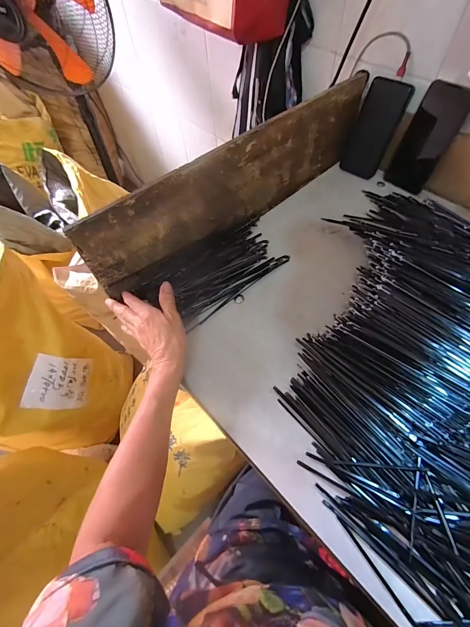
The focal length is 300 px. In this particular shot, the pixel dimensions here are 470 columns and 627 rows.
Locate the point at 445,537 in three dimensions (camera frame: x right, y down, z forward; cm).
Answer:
(20.6, 22.0, 29.7)

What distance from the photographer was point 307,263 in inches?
20.05

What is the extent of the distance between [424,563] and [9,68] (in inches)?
53.66

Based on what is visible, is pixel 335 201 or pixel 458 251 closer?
pixel 458 251

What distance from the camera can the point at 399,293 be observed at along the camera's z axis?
410 mm

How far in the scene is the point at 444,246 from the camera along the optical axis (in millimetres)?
431

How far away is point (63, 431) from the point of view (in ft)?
2.668

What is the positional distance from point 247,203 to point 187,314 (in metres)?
0.237

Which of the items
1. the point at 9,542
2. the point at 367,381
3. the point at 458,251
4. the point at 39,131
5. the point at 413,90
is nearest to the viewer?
the point at 367,381

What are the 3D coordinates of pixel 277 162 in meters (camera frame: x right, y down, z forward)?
(0.075, -0.263, 0.528)

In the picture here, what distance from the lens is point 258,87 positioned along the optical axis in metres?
0.650

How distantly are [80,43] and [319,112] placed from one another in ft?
2.601

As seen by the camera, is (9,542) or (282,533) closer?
(282,533)

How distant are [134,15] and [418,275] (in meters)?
1.177

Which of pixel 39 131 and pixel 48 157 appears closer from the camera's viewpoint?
pixel 48 157

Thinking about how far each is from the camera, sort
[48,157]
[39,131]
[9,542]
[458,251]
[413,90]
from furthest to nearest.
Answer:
1. [39,131]
2. [48,157]
3. [9,542]
4. [413,90]
5. [458,251]

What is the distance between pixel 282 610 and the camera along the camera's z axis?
8.68 inches

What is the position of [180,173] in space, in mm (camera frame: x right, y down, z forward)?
(-74, -188, 406)

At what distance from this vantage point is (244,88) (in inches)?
26.42

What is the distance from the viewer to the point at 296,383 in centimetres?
39.6

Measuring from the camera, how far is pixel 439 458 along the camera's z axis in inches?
13.14

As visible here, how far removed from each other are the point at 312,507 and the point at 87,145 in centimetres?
177.5

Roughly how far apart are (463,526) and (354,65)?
72.3 centimetres
